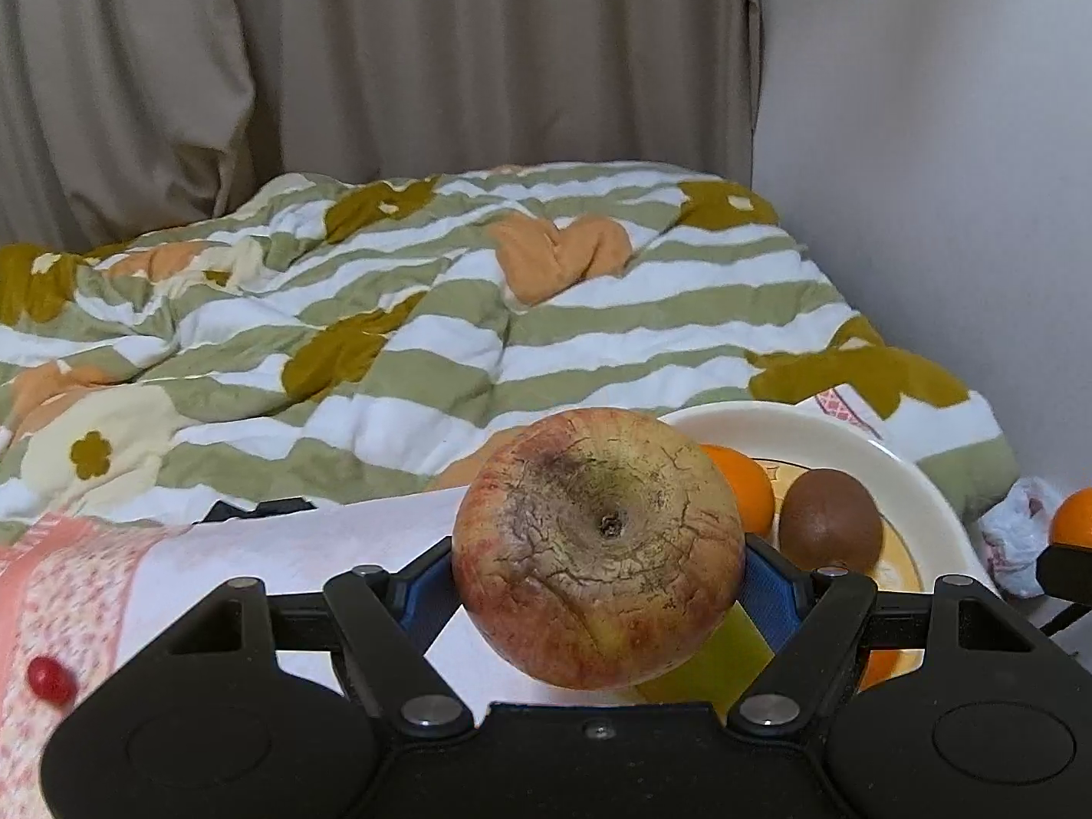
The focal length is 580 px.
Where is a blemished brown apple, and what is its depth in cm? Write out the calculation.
Pixel: (600, 533)
Edge pixels: (483, 635), (712, 465)
Size in the image = √((712 - 483)² + (635 - 465)²) = 285 px
Real size ≈ 6.4 cm
Depth = focal length · real size / size in the image = 580 · 6.4 / 285 = 13.0 cm
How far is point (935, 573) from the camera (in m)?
0.247
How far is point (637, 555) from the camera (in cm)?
11.7
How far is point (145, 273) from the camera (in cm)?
75.4
